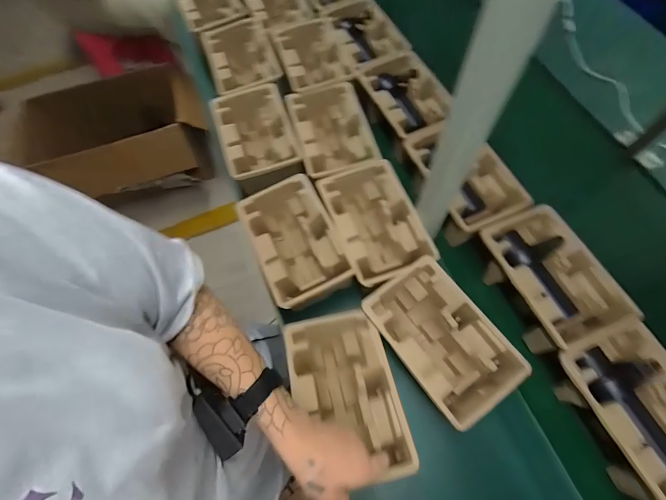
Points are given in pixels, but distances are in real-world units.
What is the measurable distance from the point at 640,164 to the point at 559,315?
1.541 feet

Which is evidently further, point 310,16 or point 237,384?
point 310,16

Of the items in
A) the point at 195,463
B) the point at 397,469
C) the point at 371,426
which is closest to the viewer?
the point at 195,463

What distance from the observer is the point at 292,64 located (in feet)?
2.451

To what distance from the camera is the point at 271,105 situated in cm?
73.1

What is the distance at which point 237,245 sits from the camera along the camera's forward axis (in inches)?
54.87

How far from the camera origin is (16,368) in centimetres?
16.0

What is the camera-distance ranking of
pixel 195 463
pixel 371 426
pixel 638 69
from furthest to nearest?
1. pixel 638 69
2. pixel 371 426
3. pixel 195 463

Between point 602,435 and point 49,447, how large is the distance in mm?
741

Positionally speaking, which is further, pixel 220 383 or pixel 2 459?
pixel 220 383

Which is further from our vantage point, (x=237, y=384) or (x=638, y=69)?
(x=638, y=69)

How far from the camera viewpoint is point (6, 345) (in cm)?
16.0

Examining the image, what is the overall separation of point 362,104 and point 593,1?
824mm

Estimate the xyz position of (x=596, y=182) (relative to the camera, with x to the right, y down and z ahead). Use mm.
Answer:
(608, -156, 764)

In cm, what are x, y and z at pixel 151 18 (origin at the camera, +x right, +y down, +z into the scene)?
(-63.6, -80.9, 115.9)

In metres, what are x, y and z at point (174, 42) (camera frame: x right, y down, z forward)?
(-0.633, -0.829, 1.327)

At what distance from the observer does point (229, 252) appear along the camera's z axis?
1.392 meters

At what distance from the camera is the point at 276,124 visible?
69.3 centimetres

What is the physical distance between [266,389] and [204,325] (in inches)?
3.91

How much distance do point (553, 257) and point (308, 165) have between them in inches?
18.87

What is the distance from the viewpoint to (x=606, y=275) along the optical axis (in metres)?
0.531

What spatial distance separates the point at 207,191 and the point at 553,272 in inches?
60.95

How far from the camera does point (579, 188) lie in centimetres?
78.2
